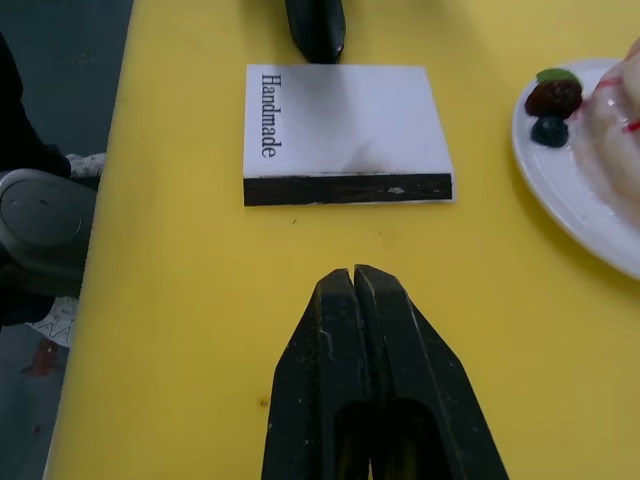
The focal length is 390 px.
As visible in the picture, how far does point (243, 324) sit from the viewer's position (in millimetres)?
127

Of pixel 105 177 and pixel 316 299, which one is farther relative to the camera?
pixel 105 177

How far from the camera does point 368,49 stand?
0.20 meters

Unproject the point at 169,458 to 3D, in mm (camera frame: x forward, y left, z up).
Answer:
(107, 41, -62)

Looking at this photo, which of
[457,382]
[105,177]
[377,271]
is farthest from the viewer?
[105,177]

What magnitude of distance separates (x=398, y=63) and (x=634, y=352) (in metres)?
0.16

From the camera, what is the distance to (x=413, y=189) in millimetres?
154

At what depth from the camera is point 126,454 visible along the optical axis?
107mm

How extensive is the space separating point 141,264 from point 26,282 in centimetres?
23.6

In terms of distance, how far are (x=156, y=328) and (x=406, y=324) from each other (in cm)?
8.8

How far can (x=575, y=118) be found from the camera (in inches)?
6.14

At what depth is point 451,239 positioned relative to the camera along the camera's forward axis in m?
0.15

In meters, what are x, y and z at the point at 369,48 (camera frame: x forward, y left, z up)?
(0.198, -0.027, 0.095)

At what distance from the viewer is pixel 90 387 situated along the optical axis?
11.5 centimetres

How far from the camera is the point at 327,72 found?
181 mm

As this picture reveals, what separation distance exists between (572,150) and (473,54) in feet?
0.27

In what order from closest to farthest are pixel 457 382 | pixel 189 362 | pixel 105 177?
1. pixel 457 382
2. pixel 189 362
3. pixel 105 177

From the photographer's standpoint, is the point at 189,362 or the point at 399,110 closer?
the point at 189,362

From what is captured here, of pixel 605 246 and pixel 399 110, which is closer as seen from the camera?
pixel 605 246

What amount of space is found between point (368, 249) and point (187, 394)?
7.6cm

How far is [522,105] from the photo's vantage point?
0.558 feet

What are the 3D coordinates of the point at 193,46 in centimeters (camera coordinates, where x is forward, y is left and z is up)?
(19.1, 6.0, 9.3)

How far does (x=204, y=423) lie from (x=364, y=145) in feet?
0.38
